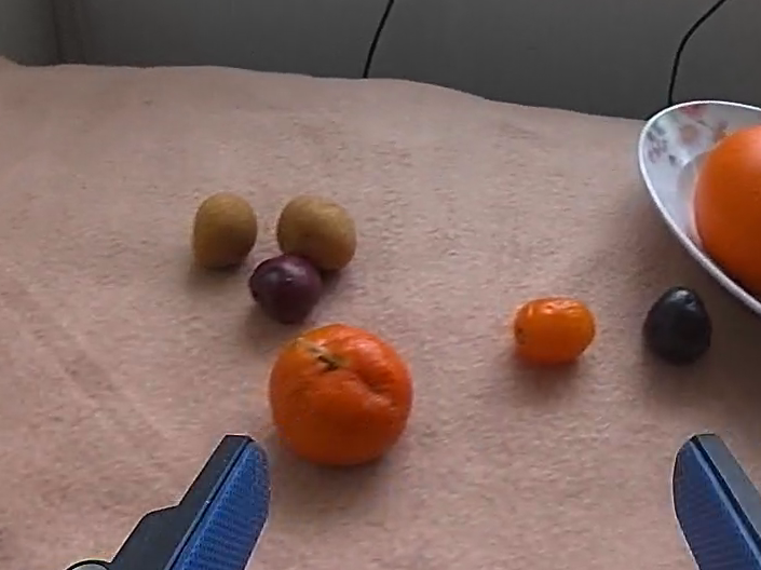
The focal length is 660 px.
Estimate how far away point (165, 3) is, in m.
0.428
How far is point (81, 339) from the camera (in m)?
0.194
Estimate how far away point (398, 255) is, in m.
0.252
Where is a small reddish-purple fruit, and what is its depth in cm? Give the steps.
Location: (286, 288)
Endpoints: (255, 268), (316, 305)
Apparent span = sqrt((316 - 255)^2 + (305 - 268)^2) = 71 px
Physical span ≈ 2.4 cm
Distance from the camera = focal length * physical span / apparent span = 660 * 2.4 / 71 = 22.3 cm
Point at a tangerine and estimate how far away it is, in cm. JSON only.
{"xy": [340, 396], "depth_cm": 17.3}
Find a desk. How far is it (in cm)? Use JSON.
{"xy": [0, 221], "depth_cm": 22.2}
